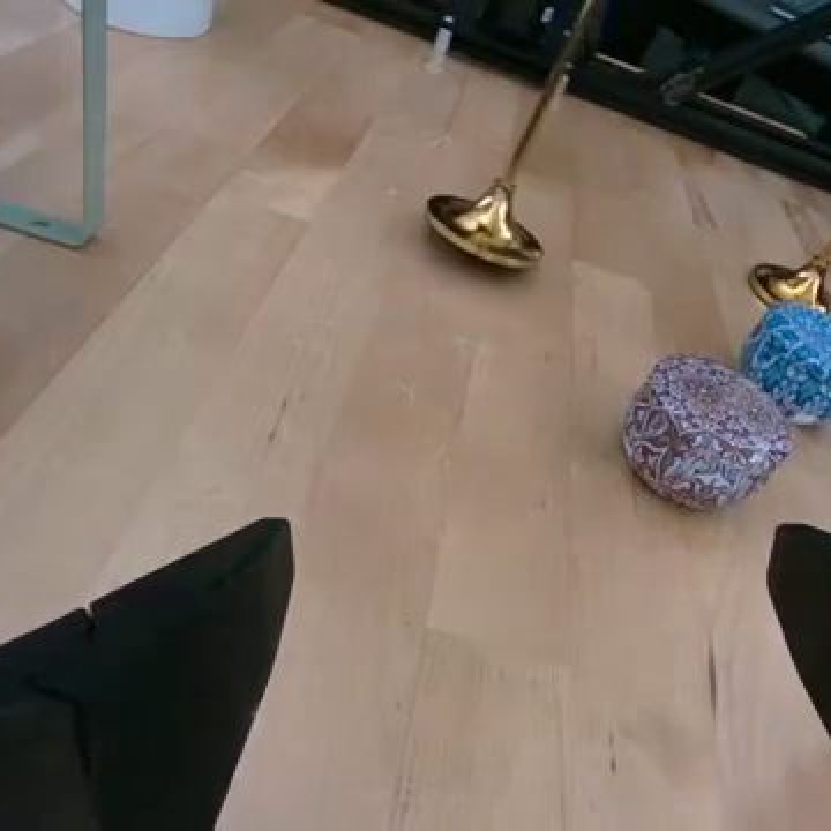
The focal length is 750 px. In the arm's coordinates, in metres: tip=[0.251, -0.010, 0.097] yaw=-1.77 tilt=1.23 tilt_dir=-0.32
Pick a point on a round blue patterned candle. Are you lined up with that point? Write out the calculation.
Round blue patterned candle: pixel (809, 358)
Going straight down, the gripper lands: below the image
Offset right in the image ≈ 0.194 m
Offset up in the image ≈ 0.229 m
Image right, in the arm's axes = (cos(yaw), sin(yaw)) = (cos(-1.77), sin(-1.77)) = (-0.198, -0.980)
Image up, in the arm's axes = (-sin(yaw), cos(yaw)) = (0.980, -0.198)
Move = offset right · image right + offset up · image up = 0.194 · (-0.198, -0.980) + 0.229 · (0.980, -0.198) = (0.186, -0.235) m
Target = tip + move = (0.251, -0.010) + (0.186, -0.235) = (0.437, -0.245) m
Distance to move = √(0.186² + (-0.235)²) = 0.300 m
Lined up (within 0.02 m)? 0.300 ≥ 0.02, so no
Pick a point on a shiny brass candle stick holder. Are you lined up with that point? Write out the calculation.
Shiny brass candle stick holder: pixel (476, 222)
Going straight down, the gripper lands: below the image
Offset right in the image ≈ 0.027 m
Offset up in the image ≈ 0.299 m
Image right, in the arm's axes = (cos(yaw), sin(yaw)) = (cos(-1.77), sin(-1.77)) = (-0.198, -0.980)
Image up, in the arm's axes = (-sin(yaw), cos(yaw)) = (0.980, -0.198)
Move = offset right · image right + offset up · image up = 0.027 · (-0.198, -0.980) + 0.299 · (0.980, -0.198) = (0.288, -0.086) m
Target = tip + move = (0.251, -0.010) + (0.288, -0.086) = (0.539, -0.096) m
Distance to move = √(0.288² + (-0.086)²) = 0.301 m
Lined up (within 0.02 m)? 0.301 ≥ 0.02, so no
